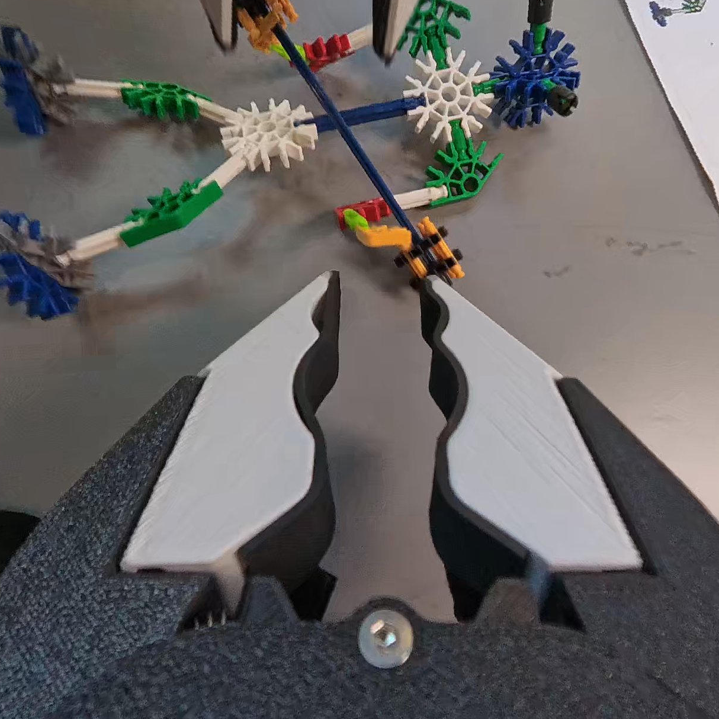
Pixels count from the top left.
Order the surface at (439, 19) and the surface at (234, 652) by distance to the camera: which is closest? the surface at (234, 652)
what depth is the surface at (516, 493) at 0.072m
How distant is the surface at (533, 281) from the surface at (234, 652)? 0.176m
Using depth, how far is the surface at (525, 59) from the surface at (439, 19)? 0.040m
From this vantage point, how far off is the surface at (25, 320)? 0.191m
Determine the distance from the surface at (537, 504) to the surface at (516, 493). 0.003m
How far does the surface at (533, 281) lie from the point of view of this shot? 0.192m
